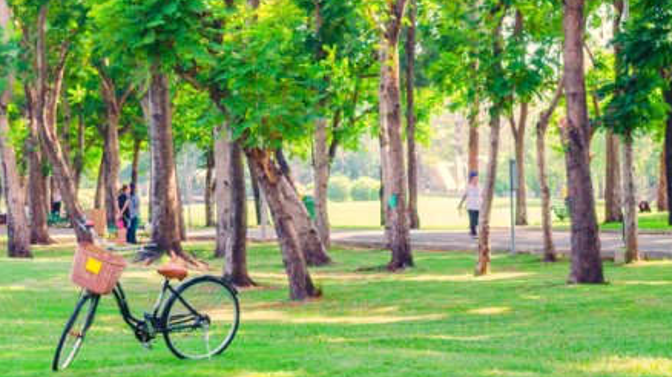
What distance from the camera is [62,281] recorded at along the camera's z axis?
27526 millimetres

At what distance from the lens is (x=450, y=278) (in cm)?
2773

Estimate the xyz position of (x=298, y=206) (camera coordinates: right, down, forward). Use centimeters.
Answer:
(-62, 29, 2545)

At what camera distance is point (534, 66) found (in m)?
28.0

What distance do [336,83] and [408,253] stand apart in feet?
14.7

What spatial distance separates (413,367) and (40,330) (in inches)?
258

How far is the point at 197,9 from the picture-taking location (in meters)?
21.4

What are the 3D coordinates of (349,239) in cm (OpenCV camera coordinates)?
(37, 145, 4363)

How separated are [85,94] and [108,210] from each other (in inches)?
183

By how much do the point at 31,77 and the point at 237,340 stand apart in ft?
70.5

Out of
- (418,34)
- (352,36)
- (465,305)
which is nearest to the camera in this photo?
(465,305)

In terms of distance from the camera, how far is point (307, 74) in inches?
870

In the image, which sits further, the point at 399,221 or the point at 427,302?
the point at 399,221

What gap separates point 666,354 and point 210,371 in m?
4.35

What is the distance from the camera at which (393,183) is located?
2872cm

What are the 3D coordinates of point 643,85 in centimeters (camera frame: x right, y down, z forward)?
(549, -185, 2744)

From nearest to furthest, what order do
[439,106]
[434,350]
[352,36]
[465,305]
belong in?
1. [434,350]
2. [465,305]
3. [352,36]
4. [439,106]

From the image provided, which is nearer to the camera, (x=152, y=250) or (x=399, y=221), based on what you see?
(x=152, y=250)

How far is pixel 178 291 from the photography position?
50.1ft

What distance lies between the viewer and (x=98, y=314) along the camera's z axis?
67.7ft

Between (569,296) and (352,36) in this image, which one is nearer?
(569,296)

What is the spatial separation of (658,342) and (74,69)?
3343 centimetres

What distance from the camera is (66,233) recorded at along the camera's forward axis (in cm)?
5824
